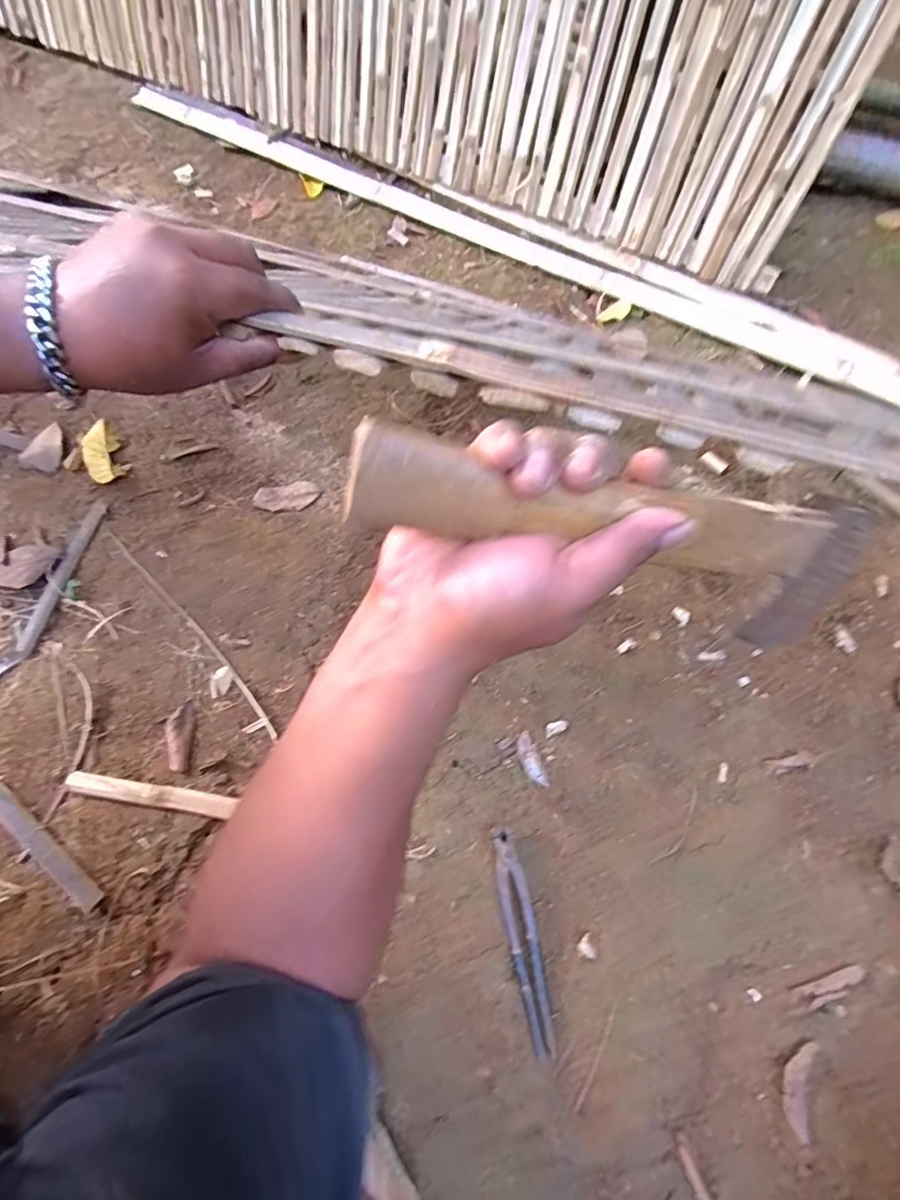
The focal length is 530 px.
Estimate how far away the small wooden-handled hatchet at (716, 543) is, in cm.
24.5
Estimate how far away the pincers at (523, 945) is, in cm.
57.9
